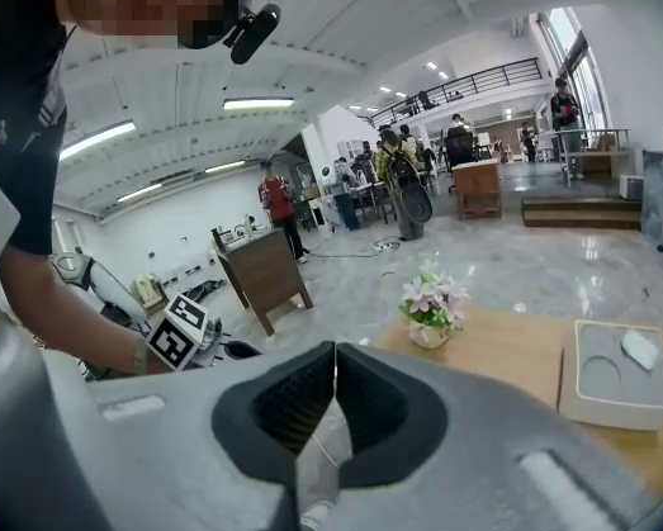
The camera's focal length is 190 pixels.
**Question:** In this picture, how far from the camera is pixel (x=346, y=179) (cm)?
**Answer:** Pixel (x=346, y=179) sits about 336.7 centimeters away.

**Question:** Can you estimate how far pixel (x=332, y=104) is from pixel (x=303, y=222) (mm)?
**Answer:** Straight line: 2999 millimeters.

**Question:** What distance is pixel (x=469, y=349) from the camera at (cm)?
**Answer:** It's roughly 42.7 centimeters from the lens.

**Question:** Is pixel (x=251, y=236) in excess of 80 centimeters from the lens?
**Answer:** Yep

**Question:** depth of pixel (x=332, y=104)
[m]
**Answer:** 3.123 meters or so.

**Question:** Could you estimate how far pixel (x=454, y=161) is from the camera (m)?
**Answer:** Maybe 2.743 meters.

